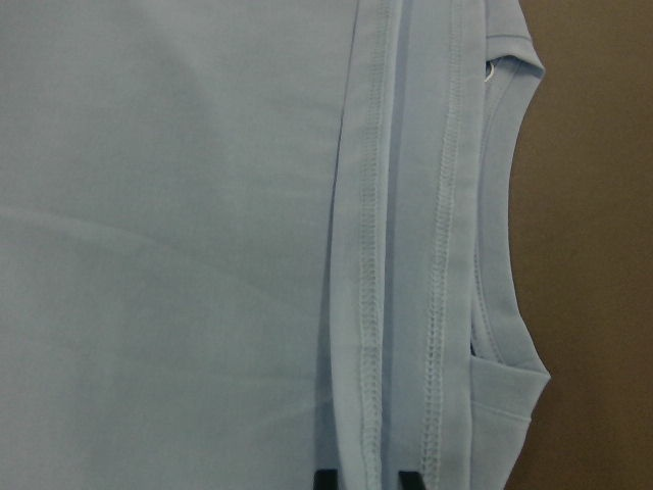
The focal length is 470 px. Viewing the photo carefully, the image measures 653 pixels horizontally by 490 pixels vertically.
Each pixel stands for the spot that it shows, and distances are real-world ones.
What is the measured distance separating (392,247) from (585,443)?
0.109 meters

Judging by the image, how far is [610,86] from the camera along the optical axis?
0.257 meters

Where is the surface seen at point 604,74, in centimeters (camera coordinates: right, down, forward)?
(15.3, -9.4, 26.0)

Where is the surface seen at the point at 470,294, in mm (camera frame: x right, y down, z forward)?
(62, 22, 206)

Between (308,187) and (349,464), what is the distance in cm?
12.2

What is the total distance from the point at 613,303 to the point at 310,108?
170 mm

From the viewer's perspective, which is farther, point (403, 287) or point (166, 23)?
point (166, 23)

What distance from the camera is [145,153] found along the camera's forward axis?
23.1 cm

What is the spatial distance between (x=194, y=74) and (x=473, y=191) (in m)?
0.157

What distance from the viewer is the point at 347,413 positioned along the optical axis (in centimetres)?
18.2

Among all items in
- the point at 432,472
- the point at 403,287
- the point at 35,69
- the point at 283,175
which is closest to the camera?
the point at 432,472

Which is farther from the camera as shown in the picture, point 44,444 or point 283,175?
point 283,175

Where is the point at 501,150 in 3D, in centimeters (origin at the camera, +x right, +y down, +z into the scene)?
(8.8, -4.7, 23.8)

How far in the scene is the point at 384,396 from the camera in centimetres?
18.8

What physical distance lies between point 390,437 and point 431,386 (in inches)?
1.00

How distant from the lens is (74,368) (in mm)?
190

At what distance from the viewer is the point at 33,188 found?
22.1 cm

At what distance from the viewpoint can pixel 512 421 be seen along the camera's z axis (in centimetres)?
18.5

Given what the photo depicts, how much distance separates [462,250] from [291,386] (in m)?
0.096

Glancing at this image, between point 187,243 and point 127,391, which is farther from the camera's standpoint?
point 187,243

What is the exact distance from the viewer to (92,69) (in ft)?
0.820

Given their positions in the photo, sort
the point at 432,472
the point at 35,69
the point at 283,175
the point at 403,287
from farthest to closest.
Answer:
the point at 35,69 → the point at 283,175 → the point at 403,287 → the point at 432,472

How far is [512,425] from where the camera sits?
185mm
